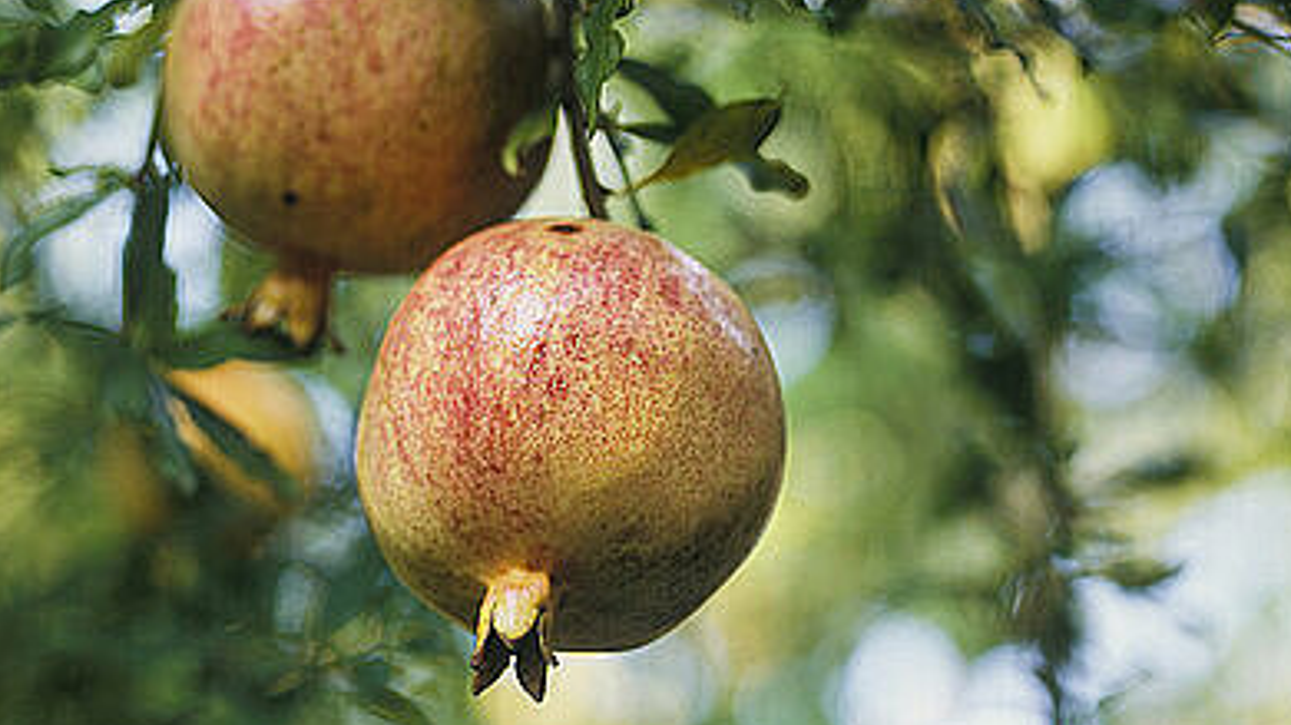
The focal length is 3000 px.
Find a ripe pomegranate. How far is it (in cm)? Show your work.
Position in the image: (567, 441)
Endpoints: (481, 690), (623, 226)
Size in pixels = √((623 - 481)² + (690 - 226)²) = 485 px
Actual size ≈ 9.2 cm
Distance = focal length × actual size / size in pixels = 3000 × 9.2 / 485 = 56.9 cm
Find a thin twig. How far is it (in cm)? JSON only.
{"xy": [567, 38], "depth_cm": 64.7}
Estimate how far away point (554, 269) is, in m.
0.574
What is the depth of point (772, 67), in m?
1.124
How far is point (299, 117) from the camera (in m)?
0.629
